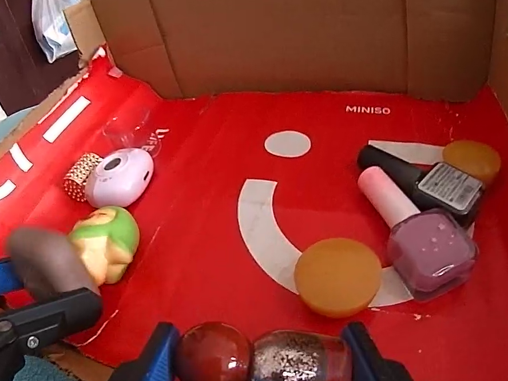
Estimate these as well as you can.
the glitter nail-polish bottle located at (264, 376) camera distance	99 mm
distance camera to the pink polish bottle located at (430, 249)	140 mm
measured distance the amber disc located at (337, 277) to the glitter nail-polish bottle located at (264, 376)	60 mm
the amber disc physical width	37 mm
